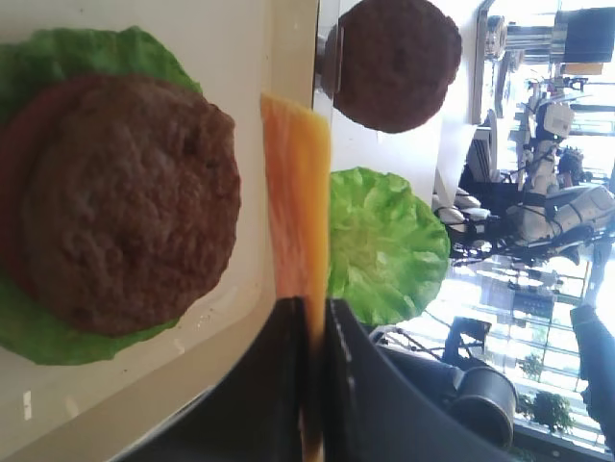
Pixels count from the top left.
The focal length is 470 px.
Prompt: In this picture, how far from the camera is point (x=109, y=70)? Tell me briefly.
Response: Seen from the camera, point (x=109, y=70) lies at a depth of 0.158 metres.

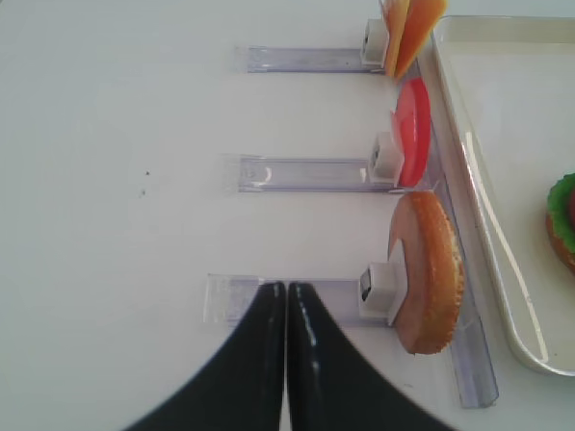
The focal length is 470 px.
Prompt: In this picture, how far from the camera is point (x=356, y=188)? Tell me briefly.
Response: Seen from the camera, point (x=356, y=188) lies at a depth of 0.387 metres.

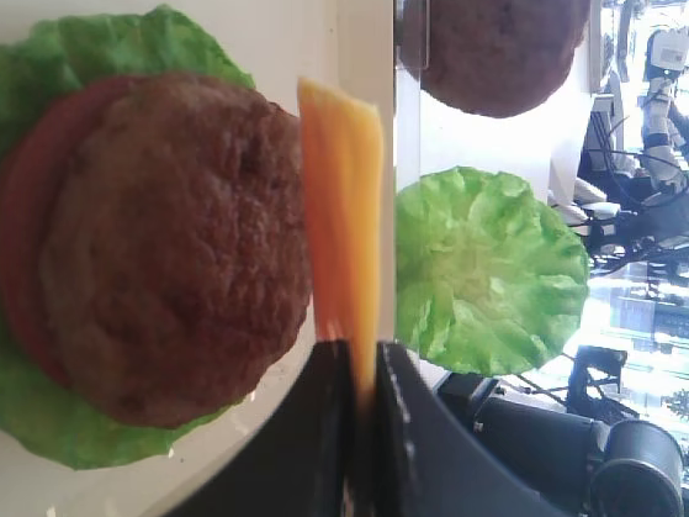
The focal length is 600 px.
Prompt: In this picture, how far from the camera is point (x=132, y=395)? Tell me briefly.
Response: Seen from the camera, point (x=132, y=395) lies at a depth of 0.134 metres.

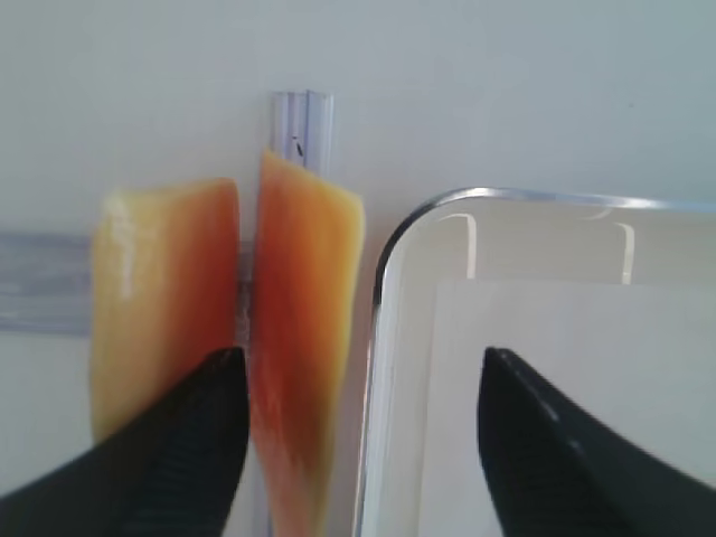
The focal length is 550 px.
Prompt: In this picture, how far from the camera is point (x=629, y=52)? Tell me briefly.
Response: Seen from the camera, point (x=629, y=52) lies at a depth of 0.173 metres.

